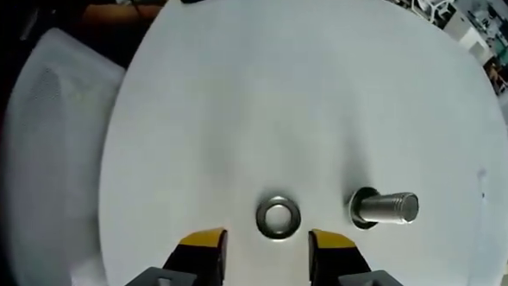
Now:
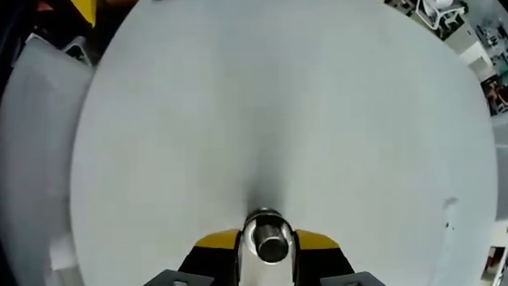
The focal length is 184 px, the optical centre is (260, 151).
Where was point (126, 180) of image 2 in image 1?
[189, 182]
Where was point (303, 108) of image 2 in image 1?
[368, 96]
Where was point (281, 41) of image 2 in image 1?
[332, 38]
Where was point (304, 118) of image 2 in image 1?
[372, 105]
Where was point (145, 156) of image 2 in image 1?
[216, 152]
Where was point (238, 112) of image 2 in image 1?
[317, 100]
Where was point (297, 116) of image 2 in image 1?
[367, 102]
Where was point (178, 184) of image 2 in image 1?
[266, 178]
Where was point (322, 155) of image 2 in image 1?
[393, 136]
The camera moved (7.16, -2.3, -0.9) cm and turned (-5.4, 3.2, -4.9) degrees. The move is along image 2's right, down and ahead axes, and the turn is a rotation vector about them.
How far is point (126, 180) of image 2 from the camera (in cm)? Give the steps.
Match in image 1: (189, 182)
Lens distortion: too large to triangulate
Depth ≈ 15.5 cm
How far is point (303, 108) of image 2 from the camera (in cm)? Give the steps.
Match in image 1: (368, 96)
Lens distortion: too large to triangulate
Depth ≈ 17.8 cm
